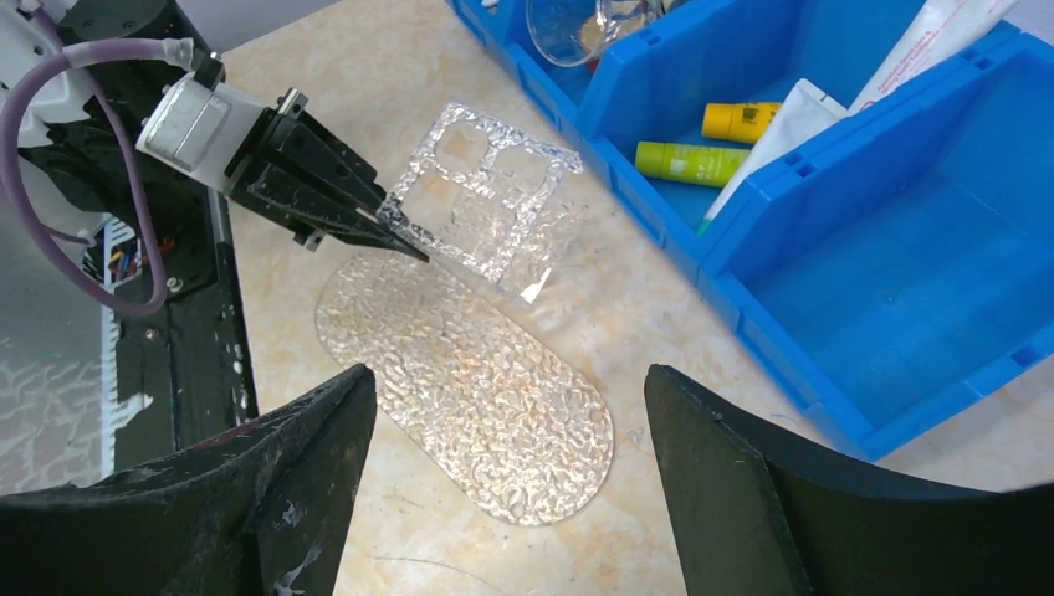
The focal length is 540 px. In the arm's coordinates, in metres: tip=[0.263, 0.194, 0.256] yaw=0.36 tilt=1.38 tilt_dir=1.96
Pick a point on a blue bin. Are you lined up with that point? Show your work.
Blue bin: at (730, 50)
Where the gripper would land if it went straight down: (574, 506)
Error right in the image ≈ 0.146 m
Error up in the image ≈ 0.330 m
Image right, in the arm's axes = (cos(yaw), sin(yaw)) = (cos(0.36), sin(0.36)) = (0.936, 0.352)
Image up, in the arm's axes = (-sin(yaw), cos(yaw)) = (-0.352, 0.936)
Move = error right × image right + error up × image up = 0.146 × (0.936, 0.352) + 0.330 × (-0.352, 0.936) = (0.020, 0.360) m
Goal = tip + move = (0.263, 0.194) + (0.020, 0.360) = (0.283, 0.554) m
Distance to move = √(0.020² + 0.360²) = 0.361 m
Lined up (within 0.02 m)? 0.361 ≥ 0.02, so no
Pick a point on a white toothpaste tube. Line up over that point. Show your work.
White toothpaste tube: at (931, 49)
Where the gripper would land if it went straight down: (574, 506)
Error right in the image ≈ 0.257 m
Error up in the image ≈ 0.261 m
Image right, in the arm's axes = (cos(yaw), sin(yaw)) = (cos(0.36), sin(0.36)) = (0.936, 0.352)
Image up, in the arm's axes = (-sin(yaw), cos(yaw)) = (-0.352, 0.936)
Move = error right × image right + error up × image up = 0.257 × (0.936, 0.352) + 0.261 × (-0.352, 0.936) = (0.149, 0.335) m
Goal = tip + move = (0.263, 0.194) + (0.149, 0.335) = (0.412, 0.529) m
Distance to move = √(0.149² + 0.335²) = 0.367 m
Lined up before the move (within 0.02 m)? 0.367 ≥ 0.02, so no
